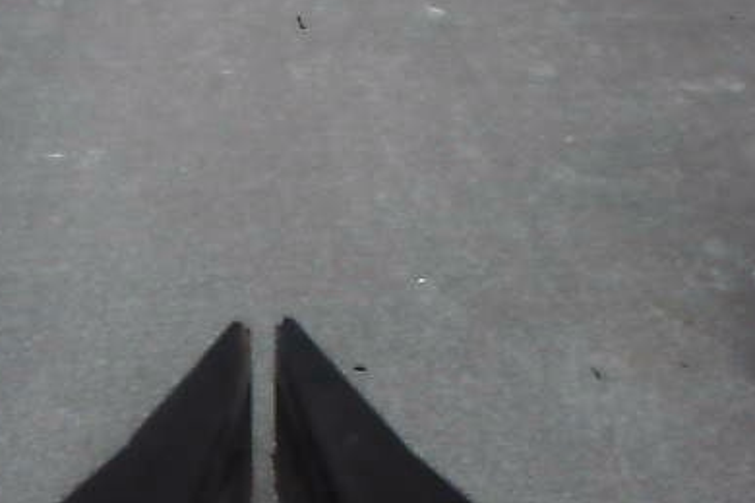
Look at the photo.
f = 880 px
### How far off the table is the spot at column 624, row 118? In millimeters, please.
0

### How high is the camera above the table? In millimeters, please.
210

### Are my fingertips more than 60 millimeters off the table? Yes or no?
yes

